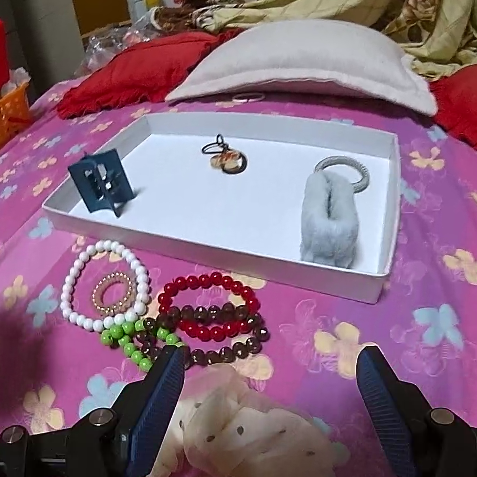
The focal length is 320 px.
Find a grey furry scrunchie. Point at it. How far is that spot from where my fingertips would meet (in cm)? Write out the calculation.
Where the fingertips would meet: at (268, 359), depth ~ 12.9 cm
Grey furry scrunchie: at (328, 223), depth ~ 20.6 cm
Forward = object depth - fingertip depth = 20.6 - 12.9 = 7.7 cm
Right of the fingertips ~ 4.0 cm
Down from the fingertips ~ -6.7 cm
Total distance = sqrt(forward**2 + right**2 + down**2) = sqrt(7.7**2 + 4.0**2 + (-6.7)**2) = 11.0 cm
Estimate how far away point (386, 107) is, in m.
0.44
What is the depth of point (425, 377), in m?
0.18
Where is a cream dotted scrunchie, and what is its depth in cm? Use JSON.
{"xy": [242, 454], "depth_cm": 13.6}
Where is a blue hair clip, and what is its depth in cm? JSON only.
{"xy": [103, 183], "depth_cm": 27.7}
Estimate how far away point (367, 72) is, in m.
0.39
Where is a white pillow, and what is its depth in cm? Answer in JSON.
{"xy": [305, 60], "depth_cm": 40.8}
